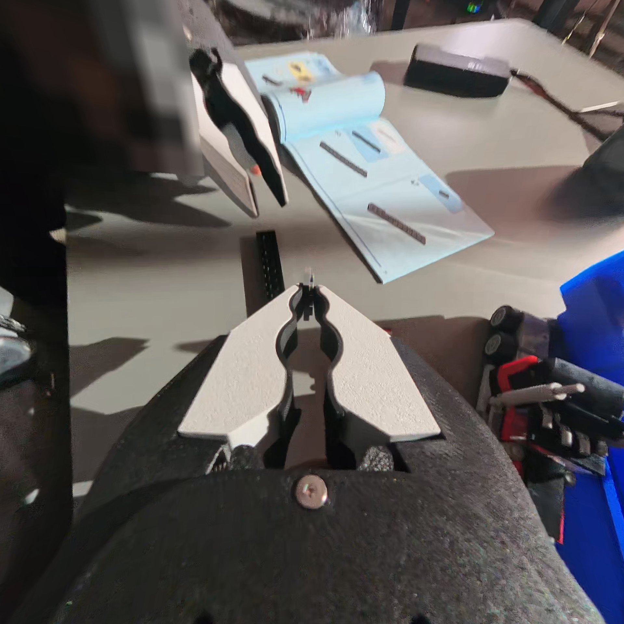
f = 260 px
Of the spot at x=465, y=327 and the spot at x=269, y=357, which sits deeper in the scene?
A. the spot at x=465, y=327
B. the spot at x=269, y=357
=> A.
In this picture, how far from the camera is the spot at x=255, y=441?
A. 104 mm
B. 68 mm
=> B.
Measure the straight-line distance from the spot at x=465, y=327 to the spot at x=328, y=403.
A. 243 mm
B. 1016 mm
C. 119 mm
D. 497 mm
=> C.
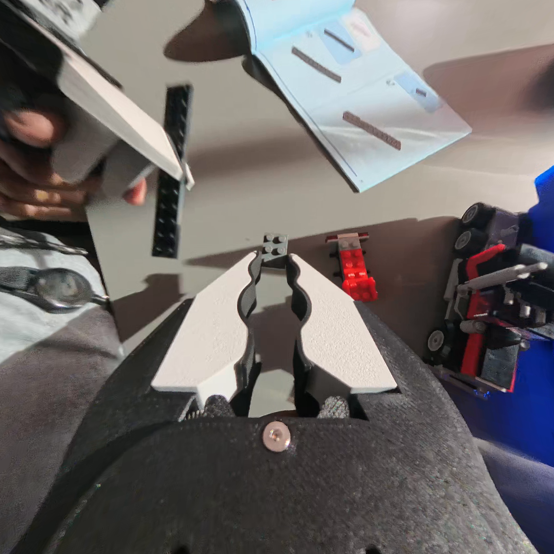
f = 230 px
Of the spot at x=254, y=330 and the spot at x=220, y=23, which sits deeper in the scene?
A. the spot at x=220, y=23
B. the spot at x=254, y=330
=> A.
In this picture, how far from the camera is the spot at x=332, y=239?
A. 84 mm
B. 381 mm
C. 179 mm
=> C.
Measure the straight-line distance from the spot at x=17, y=438 to the spot at x=332, y=239.
A. 99 mm
B. 213 mm
=> B.
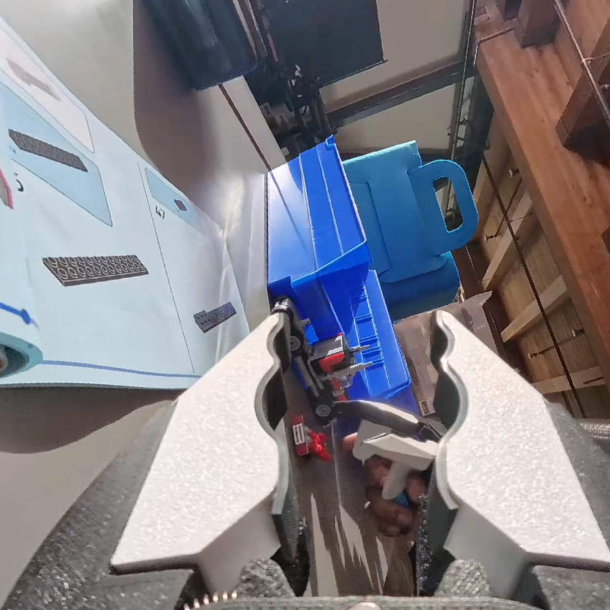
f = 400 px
Of the spot at x=96, y=266 and the spot at x=94, y=33, which sits deeper in the scene?
A. the spot at x=94, y=33
B. the spot at x=96, y=266
=> A.
In this picture, how far from the camera is the spot at x=37, y=436?
A. 201 mm
B. 115 mm
C. 350 mm
=> B.
Measure the straight-line distance from the spot at x=48, y=543 to the spot at x=96, y=266.
A. 34 mm
B. 114 mm
C. 76 mm
D. 51 mm
=> B.
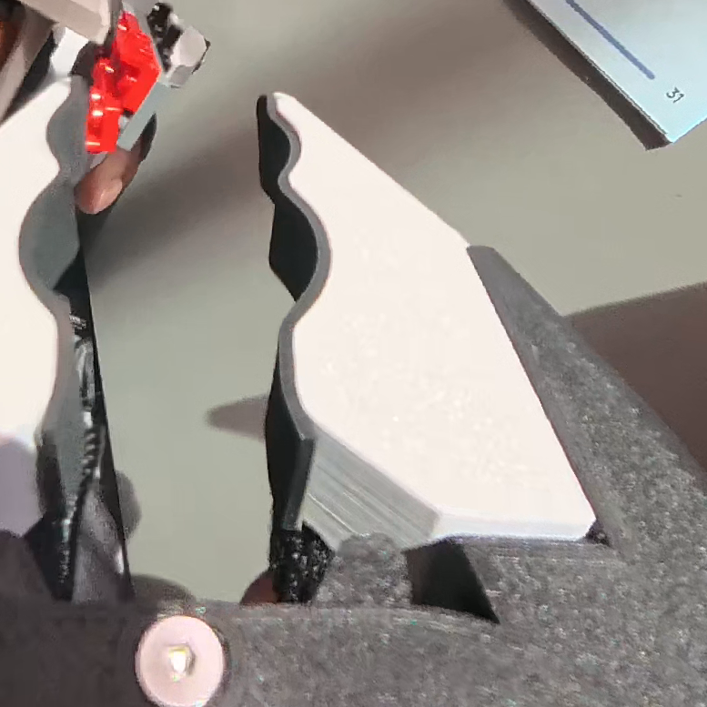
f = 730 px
Of the spot at x=649, y=47 and the spot at x=251, y=218, which sits deeper in the scene?
A. the spot at x=649, y=47
B. the spot at x=251, y=218
=> B.
In this picture, how far from the camera is the spot at x=150, y=413?
A. 283 mm
B. 164 mm
=> A.
Measure the straight-line distance from the spot at x=669, y=408 to the spot at x=193, y=601.
A. 266 mm
B. 160 mm
=> B.
